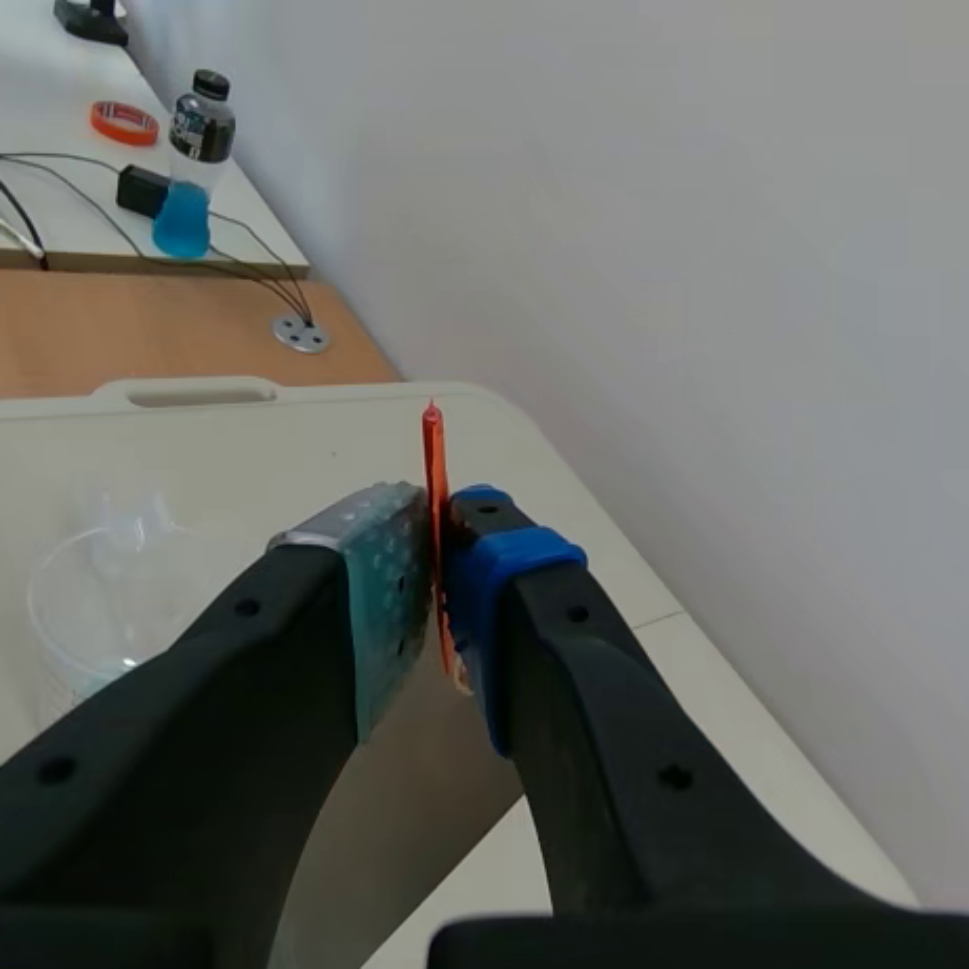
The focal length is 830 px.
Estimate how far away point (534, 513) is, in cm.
63.7
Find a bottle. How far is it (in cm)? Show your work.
Pixel: (202, 120)
Edges: (177, 257), (214, 71)
Size in pixels = √((214 − 177)² + (257 − 71)²) = 190 px
Real size ≈ 22.9 cm
Depth = focal length × real size / size in pixels = 830 × 22.9 / 190 = 100.0 cm
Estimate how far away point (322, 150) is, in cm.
113.9
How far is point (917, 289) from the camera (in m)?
0.607
